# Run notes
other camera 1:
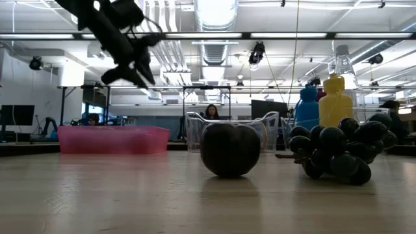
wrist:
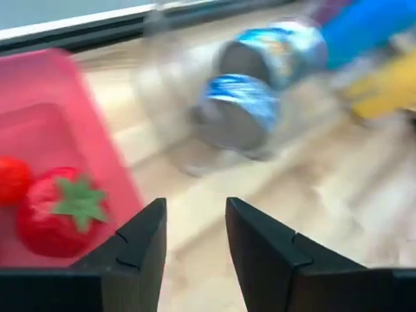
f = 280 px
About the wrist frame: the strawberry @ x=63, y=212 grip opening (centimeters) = 6
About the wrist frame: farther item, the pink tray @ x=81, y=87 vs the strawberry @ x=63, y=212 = pink tray
